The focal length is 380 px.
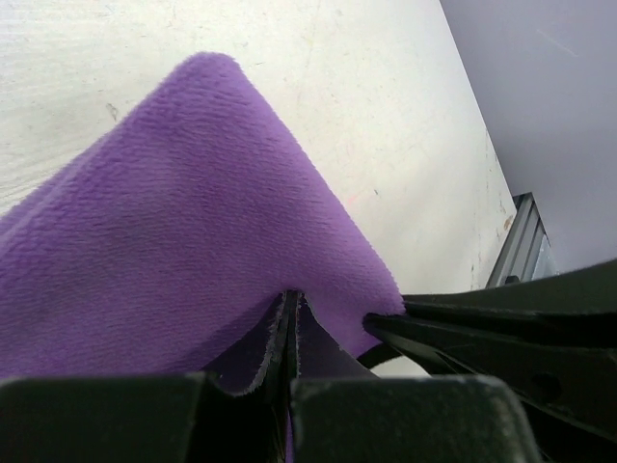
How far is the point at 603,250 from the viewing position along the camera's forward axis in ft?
1.843

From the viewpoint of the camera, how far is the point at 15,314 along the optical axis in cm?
9.3

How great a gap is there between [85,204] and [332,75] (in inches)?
8.53

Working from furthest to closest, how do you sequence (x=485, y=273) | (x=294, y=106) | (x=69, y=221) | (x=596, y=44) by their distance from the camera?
(x=596, y=44)
(x=485, y=273)
(x=294, y=106)
(x=69, y=221)

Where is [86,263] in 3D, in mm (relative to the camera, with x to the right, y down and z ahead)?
(-63, 8, 102)

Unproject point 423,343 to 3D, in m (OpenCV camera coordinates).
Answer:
(0.040, 0.040, 0.138)

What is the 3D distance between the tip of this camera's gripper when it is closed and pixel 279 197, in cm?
4.2

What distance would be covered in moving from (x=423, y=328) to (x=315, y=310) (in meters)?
0.042

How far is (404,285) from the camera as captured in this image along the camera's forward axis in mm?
288

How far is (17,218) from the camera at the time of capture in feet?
0.302

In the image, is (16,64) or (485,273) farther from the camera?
(485,273)

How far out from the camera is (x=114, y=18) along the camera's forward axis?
0.164 m

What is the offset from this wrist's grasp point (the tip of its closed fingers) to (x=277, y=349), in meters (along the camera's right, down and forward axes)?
(-0.001, 0.003, -0.060)

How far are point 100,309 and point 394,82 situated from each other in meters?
0.311

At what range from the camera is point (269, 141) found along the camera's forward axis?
121 millimetres

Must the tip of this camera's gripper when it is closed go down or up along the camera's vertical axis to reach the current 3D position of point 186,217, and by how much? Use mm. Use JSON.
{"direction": "up", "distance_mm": 30}

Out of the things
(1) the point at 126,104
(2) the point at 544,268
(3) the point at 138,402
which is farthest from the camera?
(2) the point at 544,268

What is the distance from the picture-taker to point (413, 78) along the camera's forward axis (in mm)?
368

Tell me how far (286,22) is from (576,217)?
53.0 cm

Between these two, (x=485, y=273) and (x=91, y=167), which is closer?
(x=91, y=167)

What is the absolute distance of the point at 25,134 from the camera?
0.133m

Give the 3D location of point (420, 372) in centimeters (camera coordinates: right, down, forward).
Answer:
(8.1, 10.5, 28.6)

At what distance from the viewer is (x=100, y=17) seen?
0.160 meters

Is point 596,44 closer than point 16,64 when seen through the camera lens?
No

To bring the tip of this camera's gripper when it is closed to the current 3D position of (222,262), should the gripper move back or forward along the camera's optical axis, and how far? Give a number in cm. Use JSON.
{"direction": "back", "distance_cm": 1.8}

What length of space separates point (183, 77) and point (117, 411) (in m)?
0.093
